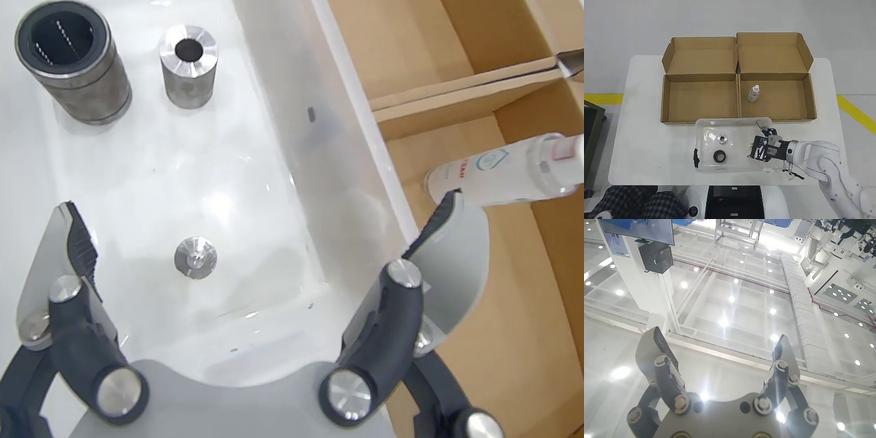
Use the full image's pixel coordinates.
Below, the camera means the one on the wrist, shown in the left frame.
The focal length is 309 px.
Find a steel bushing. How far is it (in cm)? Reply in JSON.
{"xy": [188, 73], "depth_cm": 19.4}
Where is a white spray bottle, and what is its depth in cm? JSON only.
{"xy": [542, 166], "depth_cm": 16.7}
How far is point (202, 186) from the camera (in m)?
0.23
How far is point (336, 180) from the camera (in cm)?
19.3
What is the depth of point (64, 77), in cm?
16.4
